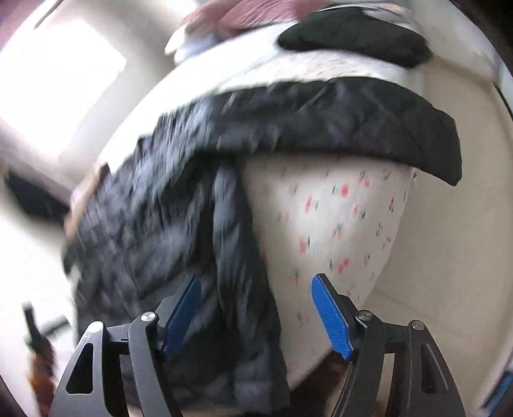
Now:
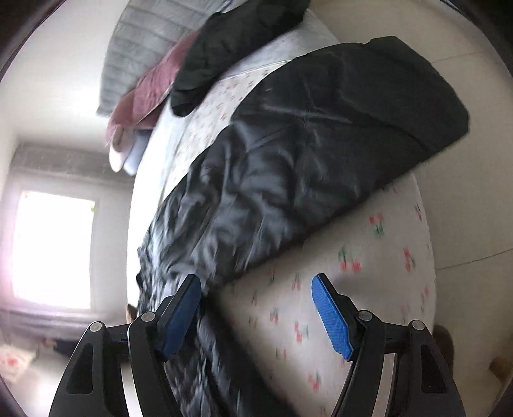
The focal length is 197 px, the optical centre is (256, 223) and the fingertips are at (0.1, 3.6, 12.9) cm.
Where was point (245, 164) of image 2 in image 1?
[330, 103]
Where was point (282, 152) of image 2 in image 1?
[359, 114]
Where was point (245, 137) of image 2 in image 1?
[340, 92]
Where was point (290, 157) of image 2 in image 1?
[362, 118]
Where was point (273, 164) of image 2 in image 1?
[349, 114]
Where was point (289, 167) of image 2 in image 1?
[358, 122]
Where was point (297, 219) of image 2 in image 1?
[349, 143]
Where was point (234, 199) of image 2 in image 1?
[309, 116]
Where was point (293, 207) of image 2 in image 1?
[351, 137]
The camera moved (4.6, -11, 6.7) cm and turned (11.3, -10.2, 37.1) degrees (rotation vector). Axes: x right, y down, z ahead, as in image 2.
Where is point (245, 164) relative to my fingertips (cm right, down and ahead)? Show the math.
Match in image 1: (330, 103)
Lens distortion: too large to triangulate
Estimated depth ≈ 18.4 cm
Right of the camera = (x - centre x) · depth / focal length = (245 - 256) · 18.4 / 197 = -1.0 cm
Down from the camera = (y - centre y) · depth / focal length = (164 - 223) · 18.4 / 197 = -5.5 cm
From the fingertips = (right, down, depth) - fingertips = (-1.0, -5.5, 18.4) - (0.1, 3.6, 12.9) = (-1.1, -9.1, 5.5) cm
Between the fingers? no
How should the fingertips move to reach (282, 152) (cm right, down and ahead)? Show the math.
Match in image 1: (359, 114)
Lens distortion: too large to triangulate
Estimated depth ≈ 15.4 cm
Right of the camera ≈ 2.1 cm
Down from the camera ≈ -5.8 cm
From the fingertips = (right, down, depth) - fingertips = (2.1, -5.8, 15.4) - (0.1, 3.6, 12.9) = (2.0, -9.4, 2.5) cm
Between the fingers? no
